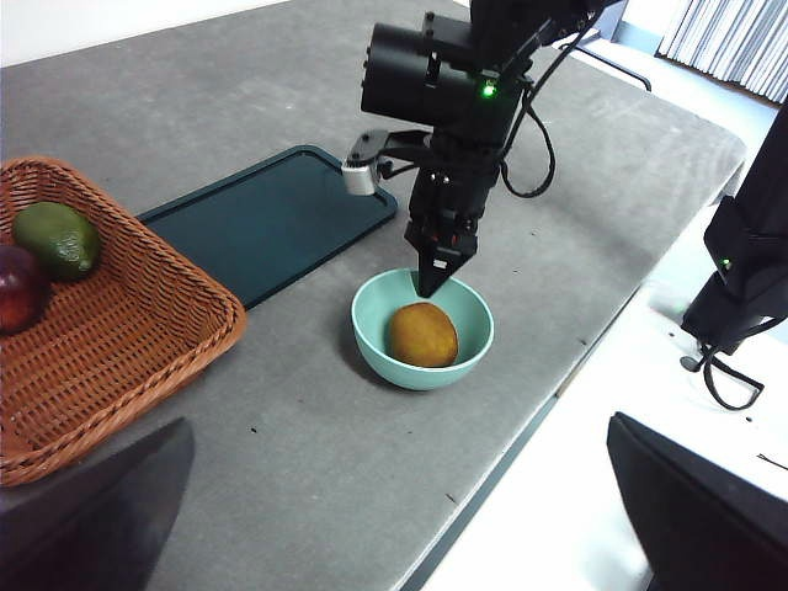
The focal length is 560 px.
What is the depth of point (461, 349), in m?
0.491
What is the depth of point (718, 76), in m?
3.031
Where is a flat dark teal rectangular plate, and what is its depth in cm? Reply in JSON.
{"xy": [270, 214], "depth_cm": 60.0}
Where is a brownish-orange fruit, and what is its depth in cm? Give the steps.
Pixel: (421, 333)
Edges: (389, 334), (457, 334)
Size in pixels = 457 - 389 = 68 px
True size ~ 5.8 cm
Depth = focal length * true size / size in pixels = 560 * 5.8 / 68 = 47.8 cm
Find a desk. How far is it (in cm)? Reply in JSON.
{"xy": [308, 494], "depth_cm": 40.3}
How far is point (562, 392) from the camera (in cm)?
50.4
